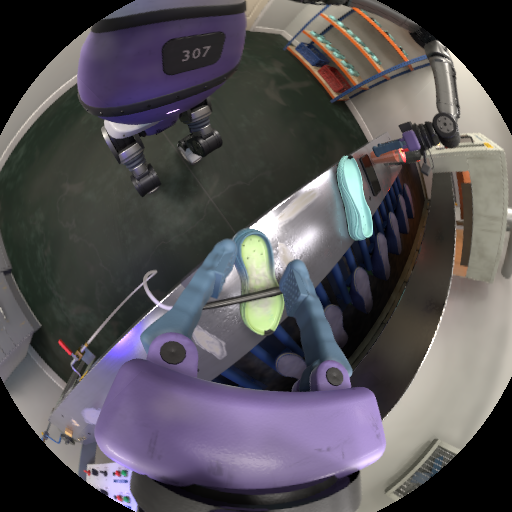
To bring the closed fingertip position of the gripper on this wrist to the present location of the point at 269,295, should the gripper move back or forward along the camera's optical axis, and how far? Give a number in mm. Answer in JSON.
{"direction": "forward", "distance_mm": 196}

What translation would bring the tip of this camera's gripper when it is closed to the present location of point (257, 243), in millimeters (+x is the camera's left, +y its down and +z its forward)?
(0, -32, 195)

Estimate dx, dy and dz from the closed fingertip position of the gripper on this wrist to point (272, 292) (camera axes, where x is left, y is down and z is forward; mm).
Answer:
(-30, 65, 198)

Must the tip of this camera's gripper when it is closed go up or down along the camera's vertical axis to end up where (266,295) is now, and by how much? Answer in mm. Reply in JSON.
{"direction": "down", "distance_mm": 70}

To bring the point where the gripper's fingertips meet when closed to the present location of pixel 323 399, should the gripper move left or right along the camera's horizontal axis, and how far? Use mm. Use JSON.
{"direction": "right", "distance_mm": 17}

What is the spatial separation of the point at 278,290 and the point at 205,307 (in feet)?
0.48

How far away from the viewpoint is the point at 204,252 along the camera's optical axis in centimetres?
108.8

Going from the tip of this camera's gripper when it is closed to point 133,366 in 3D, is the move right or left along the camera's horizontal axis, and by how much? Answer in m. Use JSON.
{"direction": "left", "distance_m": 0.034}

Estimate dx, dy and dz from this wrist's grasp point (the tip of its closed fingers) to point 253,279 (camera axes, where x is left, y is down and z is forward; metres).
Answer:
(0.008, 0.039, 0.204)

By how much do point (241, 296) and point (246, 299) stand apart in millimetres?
11

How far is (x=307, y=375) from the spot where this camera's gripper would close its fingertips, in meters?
0.09

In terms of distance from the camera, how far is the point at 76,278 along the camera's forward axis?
71.1 centimetres

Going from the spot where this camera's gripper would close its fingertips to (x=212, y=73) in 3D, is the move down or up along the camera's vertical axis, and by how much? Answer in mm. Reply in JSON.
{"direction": "up", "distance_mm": 377}

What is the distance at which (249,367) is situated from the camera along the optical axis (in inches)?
20.64

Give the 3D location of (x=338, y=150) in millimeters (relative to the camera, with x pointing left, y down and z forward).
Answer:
(-910, -1164, 1476)

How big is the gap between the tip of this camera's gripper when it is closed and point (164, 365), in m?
0.10

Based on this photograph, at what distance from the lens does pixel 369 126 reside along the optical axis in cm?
153.6

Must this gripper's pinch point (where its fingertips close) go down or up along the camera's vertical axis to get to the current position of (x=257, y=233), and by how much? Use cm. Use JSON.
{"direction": "up", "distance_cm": 4.9}

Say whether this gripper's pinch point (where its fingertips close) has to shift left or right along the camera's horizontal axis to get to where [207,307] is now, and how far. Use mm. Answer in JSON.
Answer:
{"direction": "left", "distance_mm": 89}
